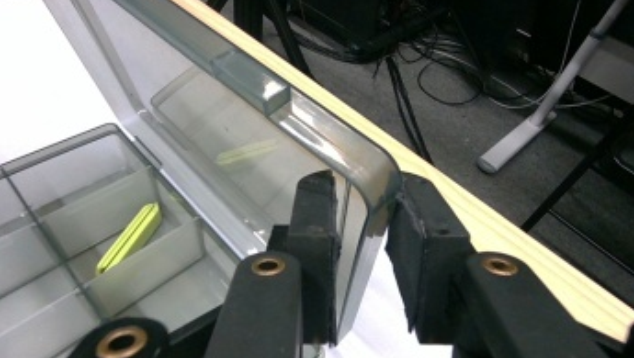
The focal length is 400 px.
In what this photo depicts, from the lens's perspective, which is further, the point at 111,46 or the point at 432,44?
the point at 432,44

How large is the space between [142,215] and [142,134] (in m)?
0.050

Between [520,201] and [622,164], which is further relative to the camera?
[520,201]

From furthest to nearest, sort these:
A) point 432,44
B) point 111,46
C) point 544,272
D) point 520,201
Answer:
point 432,44, point 520,201, point 544,272, point 111,46

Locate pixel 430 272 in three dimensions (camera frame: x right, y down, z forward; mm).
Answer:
(22, 18, 75)

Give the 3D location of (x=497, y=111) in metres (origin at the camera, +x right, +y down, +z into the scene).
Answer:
(0.710, -0.268, 1.550)

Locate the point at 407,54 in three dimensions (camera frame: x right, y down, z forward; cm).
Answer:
(39.1, -54.0, 171.9)

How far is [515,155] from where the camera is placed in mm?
1389

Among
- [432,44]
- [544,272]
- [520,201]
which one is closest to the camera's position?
[544,272]

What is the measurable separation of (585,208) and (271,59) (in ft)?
4.171

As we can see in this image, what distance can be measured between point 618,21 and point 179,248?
1.492 metres

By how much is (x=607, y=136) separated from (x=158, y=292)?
3.179 ft

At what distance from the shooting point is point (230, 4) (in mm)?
1634

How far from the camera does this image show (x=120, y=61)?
18.8cm

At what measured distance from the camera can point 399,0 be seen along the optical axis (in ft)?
5.254

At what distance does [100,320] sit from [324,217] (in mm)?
186

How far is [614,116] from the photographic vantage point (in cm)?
162.8

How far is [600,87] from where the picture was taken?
1.423 m

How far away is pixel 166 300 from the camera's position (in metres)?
0.230

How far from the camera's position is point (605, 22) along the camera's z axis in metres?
1.156

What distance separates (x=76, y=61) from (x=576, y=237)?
132.8cm

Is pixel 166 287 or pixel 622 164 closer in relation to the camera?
pixel 166 287

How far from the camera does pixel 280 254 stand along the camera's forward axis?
0.072 m
